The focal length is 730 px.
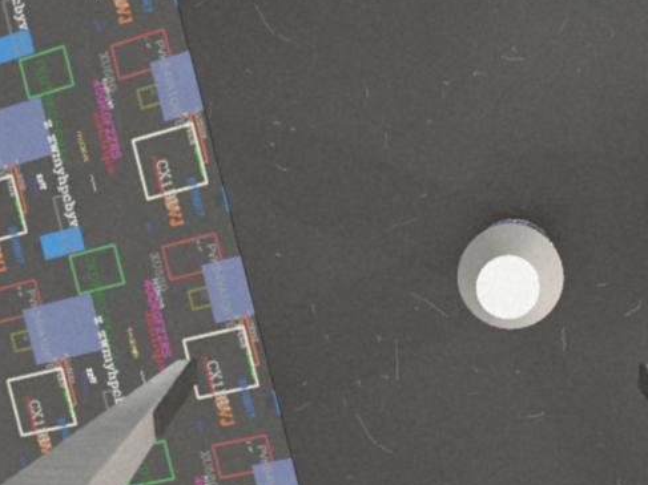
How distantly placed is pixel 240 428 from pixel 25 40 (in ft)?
2.469

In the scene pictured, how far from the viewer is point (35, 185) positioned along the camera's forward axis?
1317mm

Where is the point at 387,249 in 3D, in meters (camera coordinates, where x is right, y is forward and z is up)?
(0.047, 0.533, -0.005)

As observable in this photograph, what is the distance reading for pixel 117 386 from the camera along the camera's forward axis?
1299mm

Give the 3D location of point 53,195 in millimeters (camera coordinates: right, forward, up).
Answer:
(-460, 1309, 80)

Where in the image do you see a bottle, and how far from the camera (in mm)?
(510,274), 349 mm

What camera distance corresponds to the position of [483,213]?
51.3 cm

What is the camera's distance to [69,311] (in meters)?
1.315

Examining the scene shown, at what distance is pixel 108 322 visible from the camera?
129.6 centimetres

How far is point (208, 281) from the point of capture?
124.2cm

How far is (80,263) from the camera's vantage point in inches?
51.32

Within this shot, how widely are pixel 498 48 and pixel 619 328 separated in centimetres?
21.3

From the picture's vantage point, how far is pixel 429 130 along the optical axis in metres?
0.520
